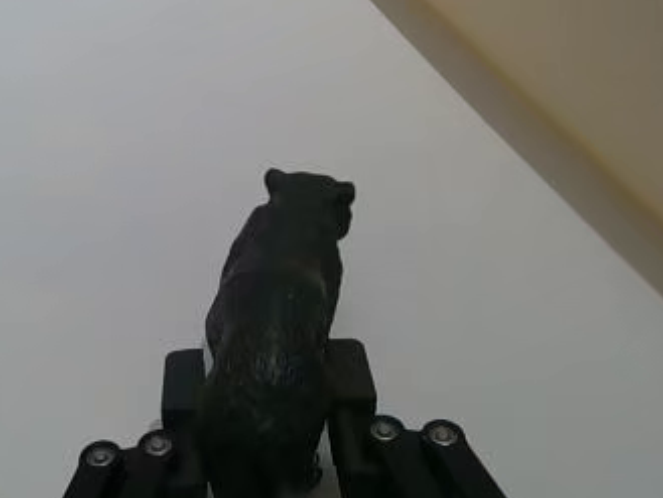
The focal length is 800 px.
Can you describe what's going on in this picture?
A black gripper at the bottom of the view is holding a dark toy animal with rounded ears, seen from behind with its head turned to the right. The background is mostly plain pale grey, with a tan or yellowish area across the upper right corner.

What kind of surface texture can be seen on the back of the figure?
Sculpted, fur-like texture

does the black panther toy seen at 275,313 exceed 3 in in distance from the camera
yes

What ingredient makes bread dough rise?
Yeast

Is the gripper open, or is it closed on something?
Closed on something

